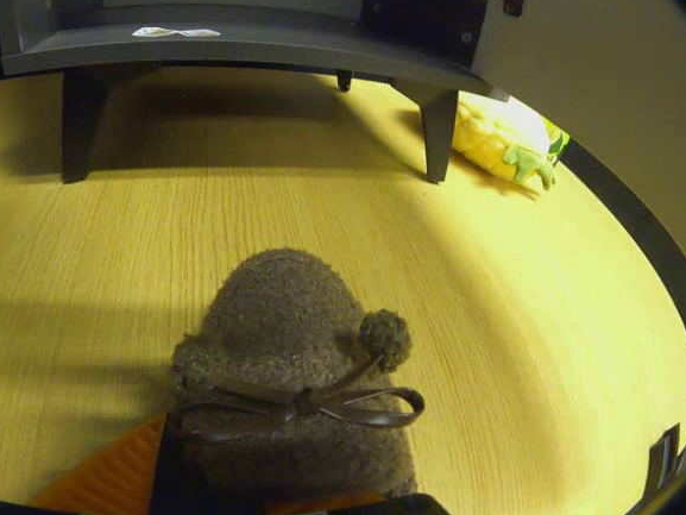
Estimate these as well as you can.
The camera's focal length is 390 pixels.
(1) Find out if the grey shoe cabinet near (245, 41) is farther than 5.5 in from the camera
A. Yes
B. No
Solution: A.
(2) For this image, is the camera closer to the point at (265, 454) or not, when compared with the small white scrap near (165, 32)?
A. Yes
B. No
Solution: A.
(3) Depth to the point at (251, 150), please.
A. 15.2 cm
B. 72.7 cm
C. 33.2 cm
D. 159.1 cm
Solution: C.
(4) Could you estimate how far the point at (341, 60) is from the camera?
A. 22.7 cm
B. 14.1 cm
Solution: A.
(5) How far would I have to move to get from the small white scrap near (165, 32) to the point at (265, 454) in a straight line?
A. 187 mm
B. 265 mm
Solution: B.
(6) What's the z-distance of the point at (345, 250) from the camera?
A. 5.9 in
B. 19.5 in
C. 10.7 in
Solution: C.
